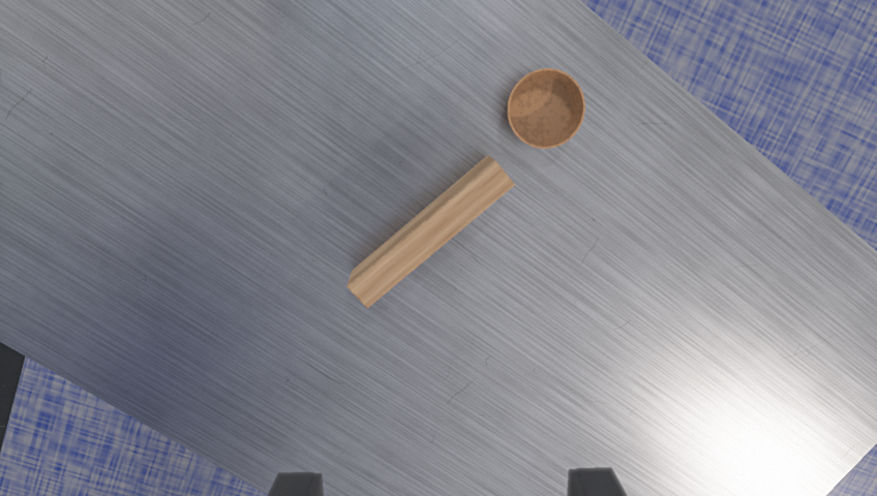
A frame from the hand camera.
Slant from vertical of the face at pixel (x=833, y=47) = 90°
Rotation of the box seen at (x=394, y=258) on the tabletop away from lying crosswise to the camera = 40°
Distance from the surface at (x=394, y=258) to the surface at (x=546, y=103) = 11 cm
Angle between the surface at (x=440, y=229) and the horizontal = 0°
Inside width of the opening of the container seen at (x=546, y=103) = 4 cm
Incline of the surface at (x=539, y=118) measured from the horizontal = 0°
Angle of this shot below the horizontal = 75°
